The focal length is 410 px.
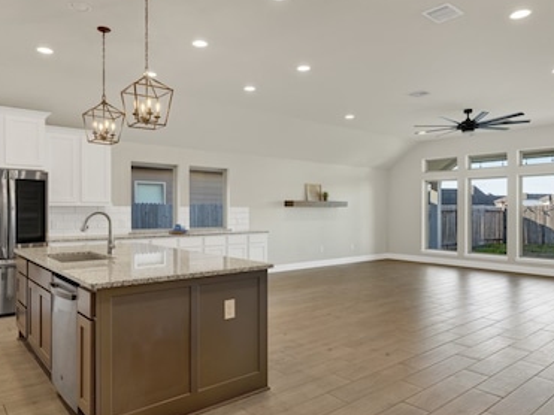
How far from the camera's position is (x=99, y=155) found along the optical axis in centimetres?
615

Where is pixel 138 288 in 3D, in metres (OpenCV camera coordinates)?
(-0.82, 0.47, 2.37)

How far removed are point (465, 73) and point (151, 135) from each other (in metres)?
4.80

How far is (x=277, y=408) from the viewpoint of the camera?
275 centimetres

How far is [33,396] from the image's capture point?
285 cm

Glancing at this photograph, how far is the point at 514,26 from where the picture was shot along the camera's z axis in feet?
12.4

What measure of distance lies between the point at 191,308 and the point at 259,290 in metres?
0.55

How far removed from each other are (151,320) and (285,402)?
1122 millimetres

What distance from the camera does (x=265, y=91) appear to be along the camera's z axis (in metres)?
5.84

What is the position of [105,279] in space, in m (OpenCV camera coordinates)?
(-0.95, 0.40, 2.23)

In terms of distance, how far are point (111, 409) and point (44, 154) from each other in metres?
4.27

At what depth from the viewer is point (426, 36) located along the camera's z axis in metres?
3.99

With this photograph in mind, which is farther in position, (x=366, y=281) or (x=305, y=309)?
(x=366, y=281)

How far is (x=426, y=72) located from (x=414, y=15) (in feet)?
5.44

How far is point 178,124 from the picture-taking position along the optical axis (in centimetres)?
670

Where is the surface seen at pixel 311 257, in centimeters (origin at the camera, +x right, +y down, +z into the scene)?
(77, 114, 940)

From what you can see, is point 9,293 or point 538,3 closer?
point 538,3

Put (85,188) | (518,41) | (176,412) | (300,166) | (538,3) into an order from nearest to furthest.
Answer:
(176,412), (538,3), (518,41), (85,188), (300,166)

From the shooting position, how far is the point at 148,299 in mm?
2417

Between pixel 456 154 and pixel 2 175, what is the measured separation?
892 centimetres

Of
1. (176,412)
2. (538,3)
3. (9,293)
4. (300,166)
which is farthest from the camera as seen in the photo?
(300,166)

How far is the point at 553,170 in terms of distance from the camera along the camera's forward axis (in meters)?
8.28

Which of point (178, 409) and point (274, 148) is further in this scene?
point (274, 148)
